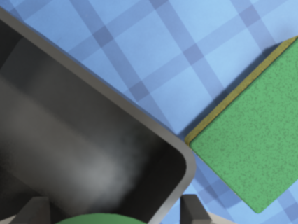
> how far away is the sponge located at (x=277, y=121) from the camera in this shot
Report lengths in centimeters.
18.5
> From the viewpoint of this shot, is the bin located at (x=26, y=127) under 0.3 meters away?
Yes.
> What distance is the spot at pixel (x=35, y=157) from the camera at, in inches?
8.1
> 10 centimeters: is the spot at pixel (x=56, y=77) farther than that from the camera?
Yes.
